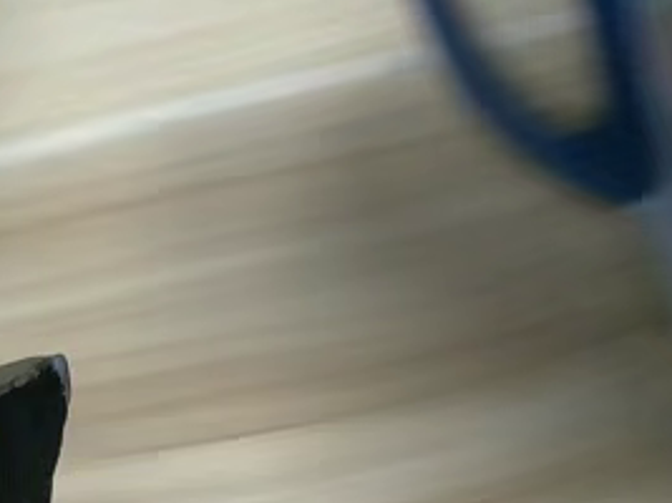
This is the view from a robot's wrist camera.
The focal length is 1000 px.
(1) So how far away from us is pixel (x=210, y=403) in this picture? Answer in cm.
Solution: Depth: 17.4 cm.
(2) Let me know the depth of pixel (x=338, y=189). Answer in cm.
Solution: Approximately 18.0 cm.
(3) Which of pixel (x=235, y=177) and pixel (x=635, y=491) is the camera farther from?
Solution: Probably pixel (x=235, y=177).
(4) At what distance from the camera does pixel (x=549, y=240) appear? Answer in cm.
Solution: Looks like 17.2 cm.
